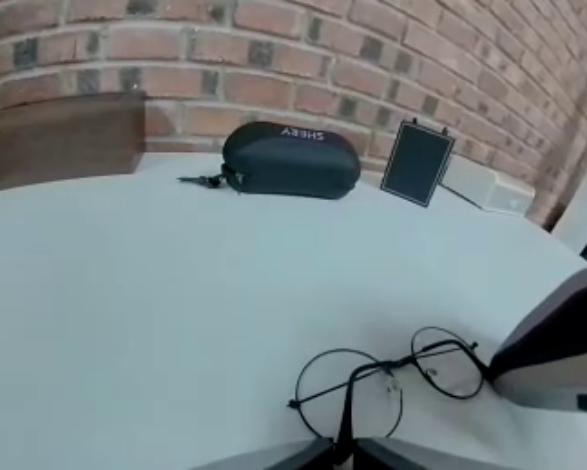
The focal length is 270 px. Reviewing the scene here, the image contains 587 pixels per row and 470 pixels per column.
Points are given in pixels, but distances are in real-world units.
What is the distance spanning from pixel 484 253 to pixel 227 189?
340 mm

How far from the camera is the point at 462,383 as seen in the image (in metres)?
0.129

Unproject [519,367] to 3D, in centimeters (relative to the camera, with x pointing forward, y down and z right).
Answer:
(10.9, 6.9, 12.6)

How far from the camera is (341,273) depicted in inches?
8.48

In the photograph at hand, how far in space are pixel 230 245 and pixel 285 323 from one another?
0.306 ft

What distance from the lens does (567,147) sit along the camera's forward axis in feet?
2.590

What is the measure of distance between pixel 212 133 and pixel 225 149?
197 mm

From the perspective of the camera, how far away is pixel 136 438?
0.088 m

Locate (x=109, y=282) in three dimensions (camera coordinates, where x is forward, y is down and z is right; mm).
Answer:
(169, 25, -123)

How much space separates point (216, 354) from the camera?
0.132m

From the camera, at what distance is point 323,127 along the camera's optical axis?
0.529m

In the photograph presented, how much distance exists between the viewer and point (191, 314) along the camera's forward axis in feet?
0.507

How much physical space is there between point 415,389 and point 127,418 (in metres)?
0.146

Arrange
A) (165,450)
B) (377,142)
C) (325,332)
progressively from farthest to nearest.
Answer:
1. (377,142)
2. (325,332)
3. (165,450)

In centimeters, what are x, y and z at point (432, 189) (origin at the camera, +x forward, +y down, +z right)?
(41.3, -8.1, 21.8)

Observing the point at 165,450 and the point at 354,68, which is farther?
the point at 354,68

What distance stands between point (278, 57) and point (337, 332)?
0.460 metres

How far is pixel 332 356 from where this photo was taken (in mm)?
140

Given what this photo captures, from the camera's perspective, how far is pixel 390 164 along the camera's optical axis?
0.437m

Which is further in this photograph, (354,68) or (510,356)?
(354,68)

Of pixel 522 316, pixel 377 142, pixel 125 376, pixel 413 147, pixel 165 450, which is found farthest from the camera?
pixel 377 142

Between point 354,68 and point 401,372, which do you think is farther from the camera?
point 354,68
